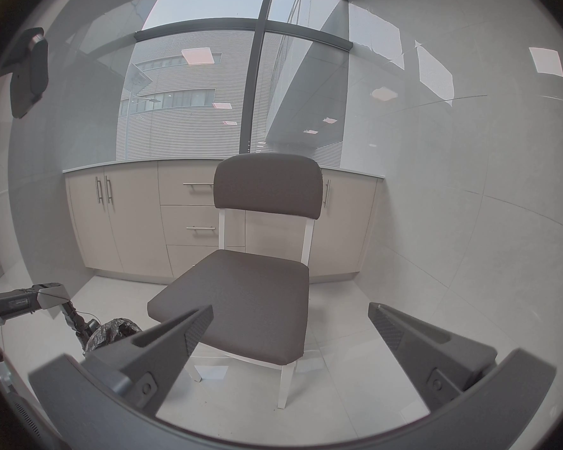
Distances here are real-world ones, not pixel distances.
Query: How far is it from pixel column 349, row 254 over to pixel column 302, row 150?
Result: 888 millimeters
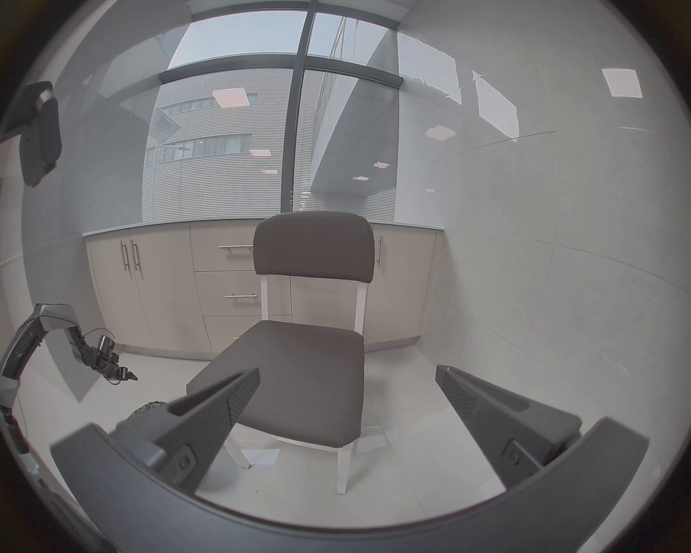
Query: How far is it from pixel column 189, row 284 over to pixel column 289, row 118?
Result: 1150 millimeters
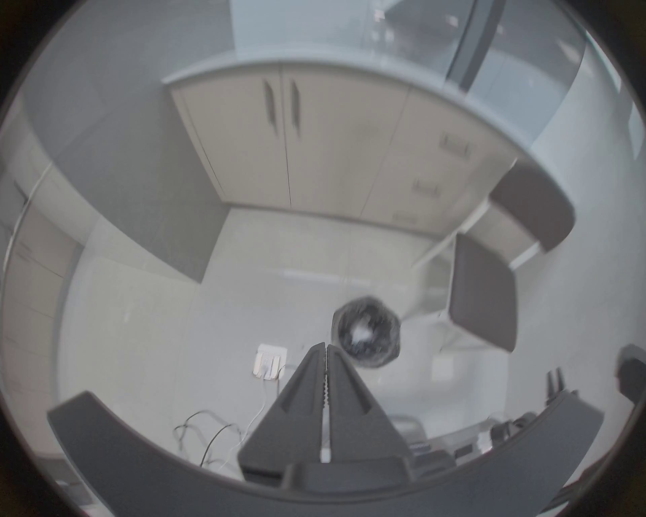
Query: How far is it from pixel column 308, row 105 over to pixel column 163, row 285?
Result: 1124 millimeters
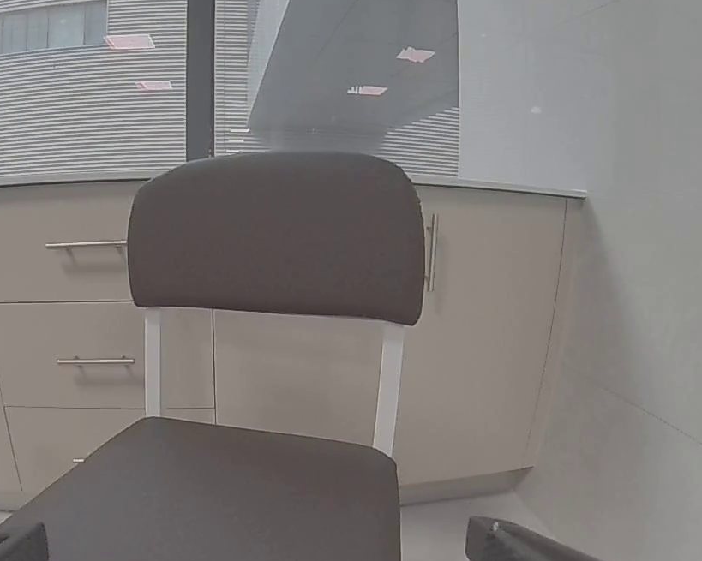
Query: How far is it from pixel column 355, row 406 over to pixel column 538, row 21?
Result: 1029 millimeters
